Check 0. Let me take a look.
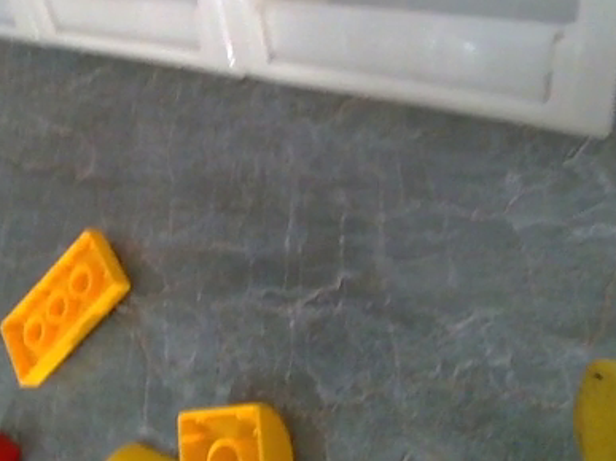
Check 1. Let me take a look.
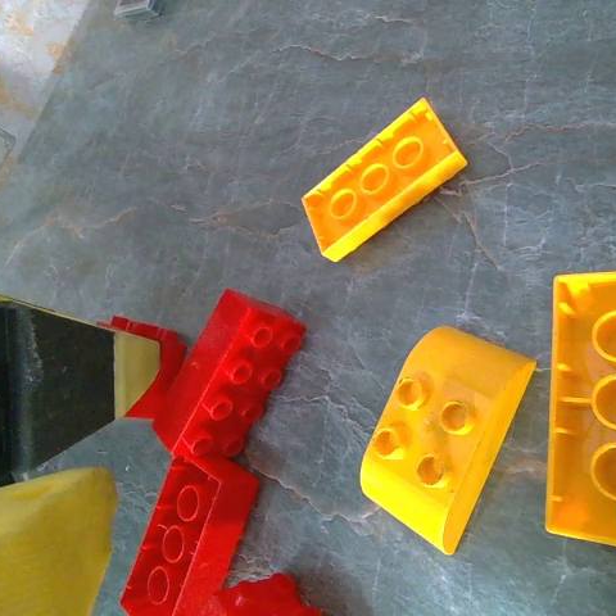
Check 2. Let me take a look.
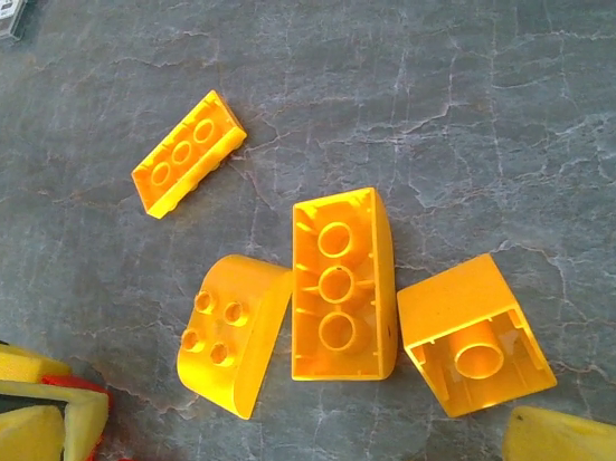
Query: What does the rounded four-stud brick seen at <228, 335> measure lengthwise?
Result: 6.0 cm
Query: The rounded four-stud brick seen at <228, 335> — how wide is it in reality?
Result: 3.6 cm
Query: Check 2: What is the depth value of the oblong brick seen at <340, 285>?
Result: 15.2 cm
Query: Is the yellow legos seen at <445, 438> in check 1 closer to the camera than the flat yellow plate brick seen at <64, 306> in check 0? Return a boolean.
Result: true
